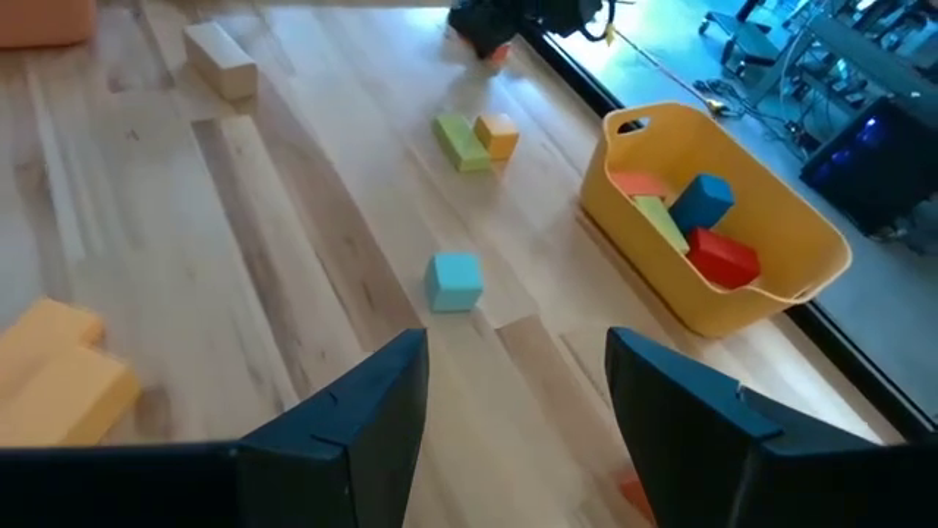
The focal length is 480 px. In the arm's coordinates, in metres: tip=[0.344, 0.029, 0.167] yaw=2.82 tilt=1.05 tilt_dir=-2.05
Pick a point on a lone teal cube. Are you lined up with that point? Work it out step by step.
Lone teal cube: pixel (456, 279)
Where the gripper would land, going straight down: (408, 509)
Offset right in the picture ≈ 0.015 m
Offset up in the picture ≈ 0.129 m
Picture right, in the arm's axes = (cos(yaw), sin(yaw)) = (cos(2.82), sin(2.82)) = (-0.949, 0.316)
Picture up, in the arm's axes = (-sin(yaw), cos(yaw)) = (-0.316, -0.949)
Move = offset right · picture right + offset up · picture up = 0.015 · (-0.949, 0.316) + 0.129 · (-0.316, -0.949) = (-0.055, -0.118) m
New position = tip + move = (0.344, 0.029) + (-0.055, -0.118) = (0.289, -0.089) m
Length of the move = √((-0.055)² + (-0.118)²) = 0.130 m
Lined up (within 0.02 m)? 0.130 ≥ 0.02, so no
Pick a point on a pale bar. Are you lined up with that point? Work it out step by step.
Pale bar: pixel (222, 60)
Where the gripper would land, going straight down: (408, 509)
Offset right in the picture ≈ -0.178 m
Offset up in the picture ≈ 0.298 m
Picture right, in the arm's axes = (cos(yaw), sin(yaw)) = (cos(2.82), sin(2.82)) = (-0.949, 0.316)
Picture up, in the arm's axes = (-sin(yaw), cos(yaw)) = (-0.316, -0.949)
Move = offset right · picture right + offset up · picture up = -0.178 · (-0.949, 0.316) + 0.298 · (-0.316, -0.949) = (0.075, -0.339) m
New position = tip + move = (0.344, 0.029) + (0.075, -0.339) = (0.419, -0.310) m
Length of the move = √(0.075² + (-0.339)²) = 0.347 m
Lined up (within 0.02 m)? 0.347 ≥ 0.02, so no
